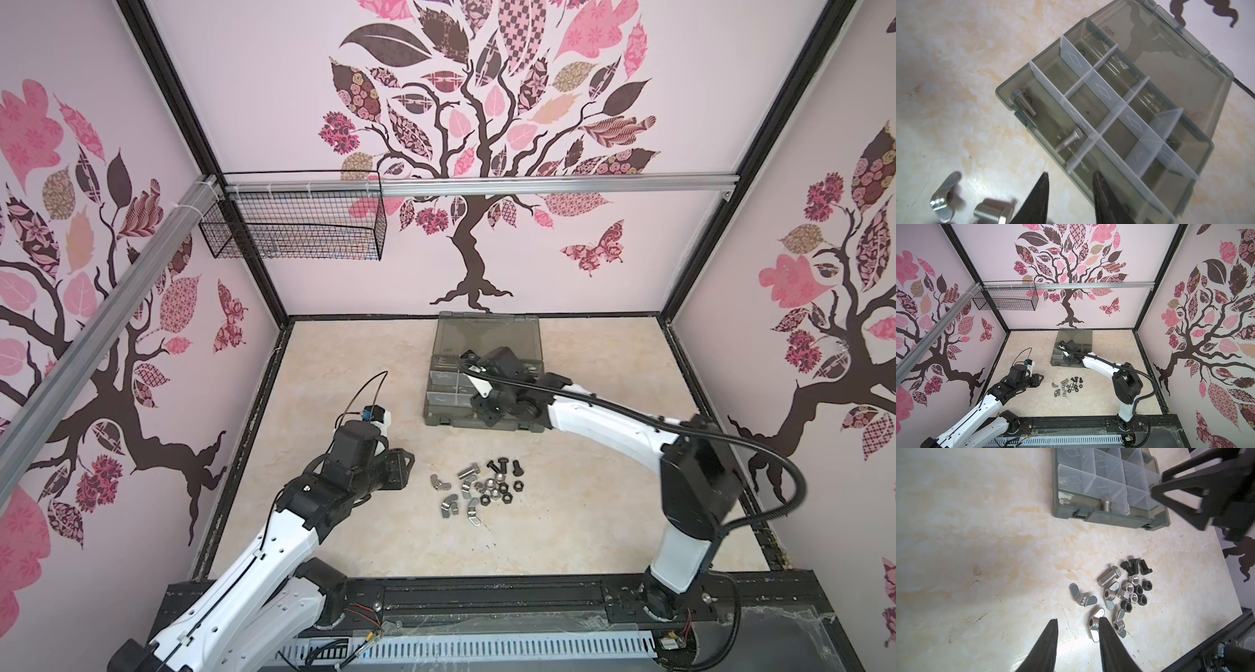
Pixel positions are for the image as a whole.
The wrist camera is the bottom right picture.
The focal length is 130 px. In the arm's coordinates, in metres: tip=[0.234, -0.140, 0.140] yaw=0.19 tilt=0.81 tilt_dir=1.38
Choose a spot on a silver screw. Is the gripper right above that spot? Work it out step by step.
Silver screw: pixel (1108, 577)
Going straight down, the gripper lands at: (1047, 608)
Error right in the picture: about 0.119 m
Error up in the picture: about 0.051 m
Picture right, in the arm's axes = (cos(yaw), sin(yaw)) = (cos(0.19), sin(0.19)) = (0.982, 0.189)
Picture up, in the arm's axes = (-sin(yaw), cos(yaw)) = (-0.189, 0.982)
Move = error right * picture right + error up * picture up = 0.119 * (0.982, 0.189) + 0.051 * (-0.189, 0.982) = (0.107, 0.073) m
Target = tip + move = (0.234, -0.140) + (0.107, 0.073) = (0.341, -0.067) m
Distance to move = sqrt(0.107^2 + 0.073^2) = 0.130 m
Lined up (within 0.02 m)? 0.130 >= 0.02, so no
